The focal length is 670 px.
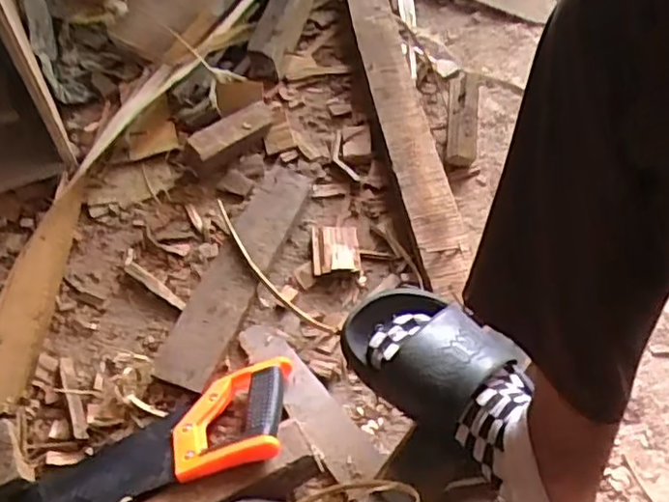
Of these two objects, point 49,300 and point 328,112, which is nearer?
point 49,300

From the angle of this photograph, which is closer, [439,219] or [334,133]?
[439,219]

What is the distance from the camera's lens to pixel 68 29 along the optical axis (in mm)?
1025

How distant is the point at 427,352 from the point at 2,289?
498 millimetres

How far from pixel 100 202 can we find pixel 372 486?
1.700 feet

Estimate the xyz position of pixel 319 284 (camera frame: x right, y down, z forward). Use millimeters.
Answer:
(-18, 40, 809)

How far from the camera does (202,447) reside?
25.99 inches

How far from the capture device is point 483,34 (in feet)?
3.595

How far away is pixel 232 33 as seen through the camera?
1.008m

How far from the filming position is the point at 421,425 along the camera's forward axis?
2.125ft

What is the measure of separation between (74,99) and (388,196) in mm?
471

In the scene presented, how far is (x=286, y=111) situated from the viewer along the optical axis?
98.7cm

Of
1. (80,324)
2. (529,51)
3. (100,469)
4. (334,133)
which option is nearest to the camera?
(100,469)

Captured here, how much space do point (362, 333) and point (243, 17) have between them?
59.2cm

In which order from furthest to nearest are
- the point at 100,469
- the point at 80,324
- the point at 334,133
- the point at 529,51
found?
the point at 529,51 → the point at 334,133 → the point at 80,324 → the point at 100,469

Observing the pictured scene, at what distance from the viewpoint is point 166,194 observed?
2.935ft

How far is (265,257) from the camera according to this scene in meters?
0.826

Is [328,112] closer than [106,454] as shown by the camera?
No

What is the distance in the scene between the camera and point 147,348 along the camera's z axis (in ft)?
2.521

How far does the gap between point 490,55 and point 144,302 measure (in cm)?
66.6

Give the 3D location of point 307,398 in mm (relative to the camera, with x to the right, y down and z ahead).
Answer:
(-29, 161, 733)

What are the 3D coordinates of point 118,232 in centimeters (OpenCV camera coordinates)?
(-27.7, -2.4, 86.0)

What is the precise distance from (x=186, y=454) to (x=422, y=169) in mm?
453
